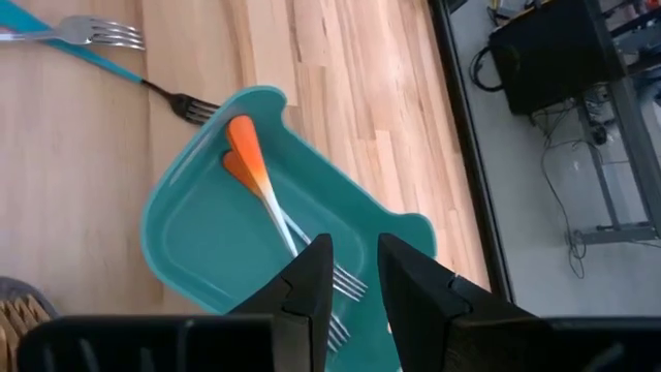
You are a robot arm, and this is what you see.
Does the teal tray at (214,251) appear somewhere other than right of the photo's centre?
yes

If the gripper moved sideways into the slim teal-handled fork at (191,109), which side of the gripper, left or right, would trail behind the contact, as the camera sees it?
right

